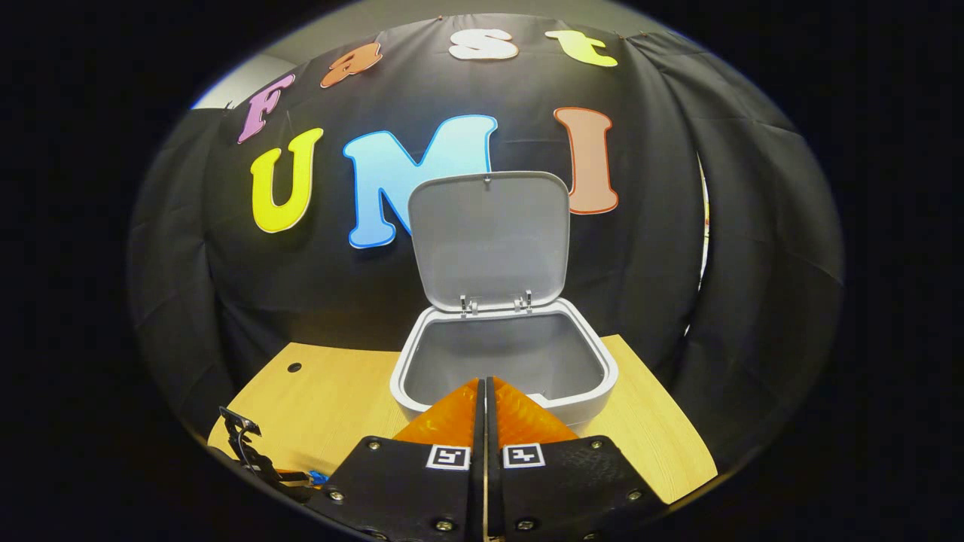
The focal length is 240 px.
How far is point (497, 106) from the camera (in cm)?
41.4
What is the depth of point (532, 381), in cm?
39.8
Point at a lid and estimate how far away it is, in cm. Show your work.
Pixel: (486, 217)
Edge pixels: (414, 247), (568, 234)
Apparent span = √((568 − 414)² + (247 − 234)²) = 155 px
True span ≈ 19.5 cm
Depth = focal length × true span / apparent span = 240 × 19.5 / 155 = 30.2 cm
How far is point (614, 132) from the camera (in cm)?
42.8
